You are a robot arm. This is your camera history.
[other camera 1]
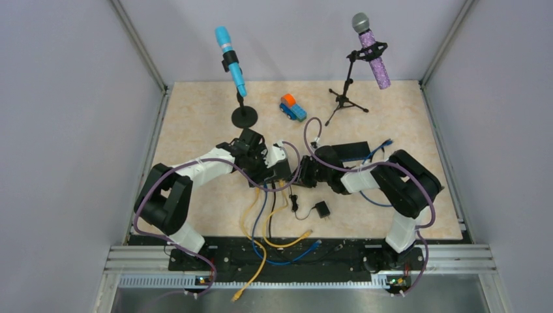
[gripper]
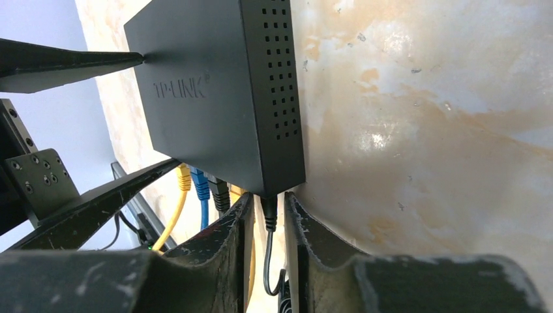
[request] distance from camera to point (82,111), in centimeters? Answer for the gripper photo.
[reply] 58
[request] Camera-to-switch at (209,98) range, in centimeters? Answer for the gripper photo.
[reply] 14
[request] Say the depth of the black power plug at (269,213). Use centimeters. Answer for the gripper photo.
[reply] 14
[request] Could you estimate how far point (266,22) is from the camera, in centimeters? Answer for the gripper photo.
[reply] 11
